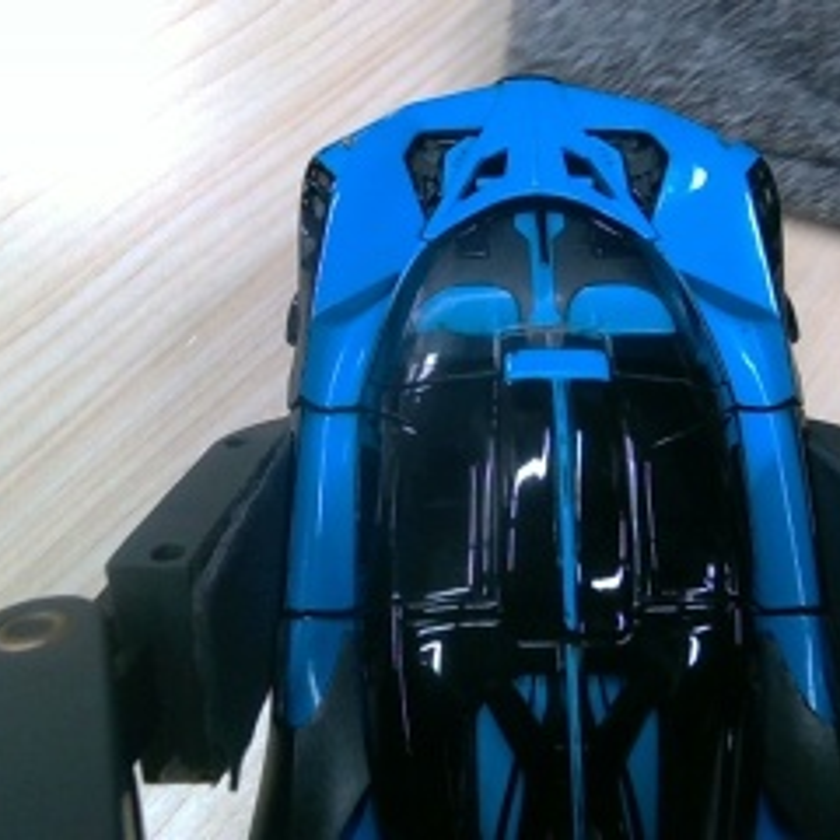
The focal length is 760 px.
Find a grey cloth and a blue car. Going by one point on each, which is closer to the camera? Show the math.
Grey cloth: at (785, 71), depth ≈ 19.1 cm
Blue car: at (558, 677), depth ≈ 6.7 cm
Comparison: 6.7 < 19.1
Answer: blue car
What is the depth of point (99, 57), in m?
0.203
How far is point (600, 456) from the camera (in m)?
0.074
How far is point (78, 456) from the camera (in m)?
0.157
